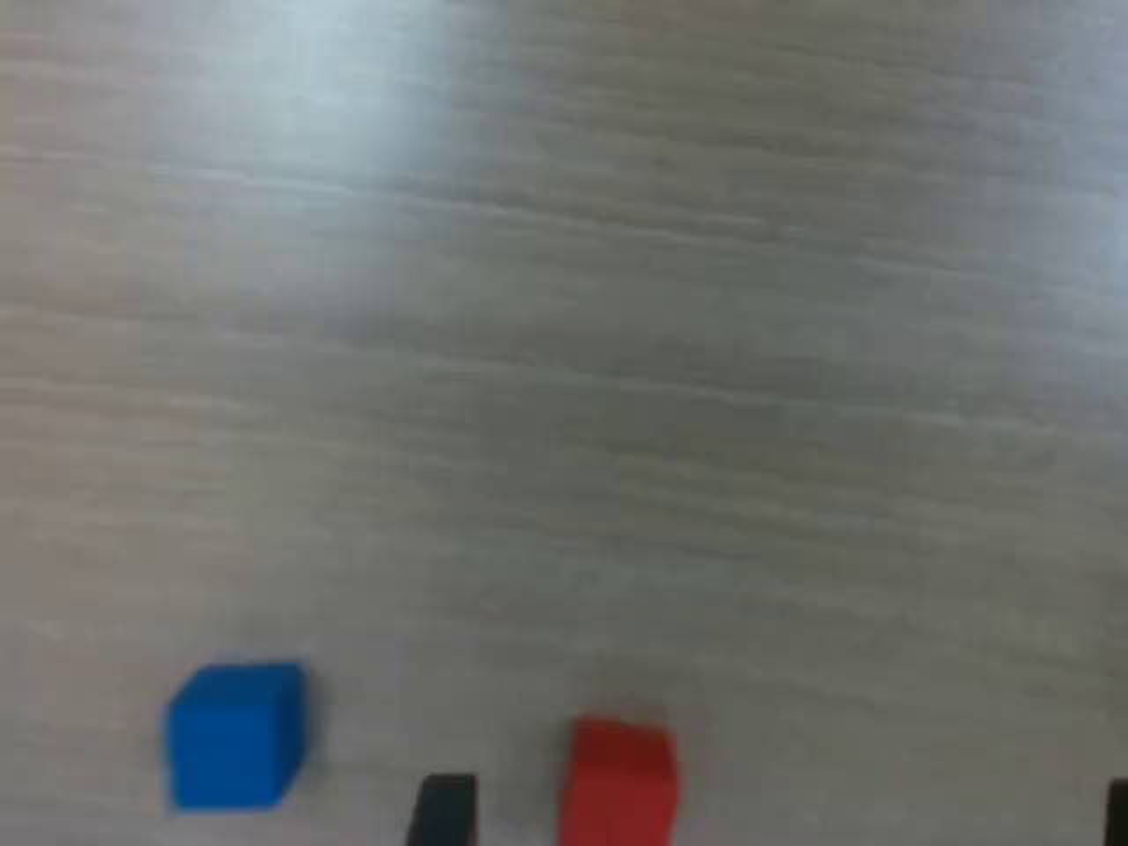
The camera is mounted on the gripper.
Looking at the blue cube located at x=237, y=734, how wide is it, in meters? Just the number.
0.037
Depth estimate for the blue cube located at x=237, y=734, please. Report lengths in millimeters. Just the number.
247
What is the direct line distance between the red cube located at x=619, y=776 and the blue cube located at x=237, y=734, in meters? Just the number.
0.088
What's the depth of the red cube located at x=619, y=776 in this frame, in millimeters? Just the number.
248
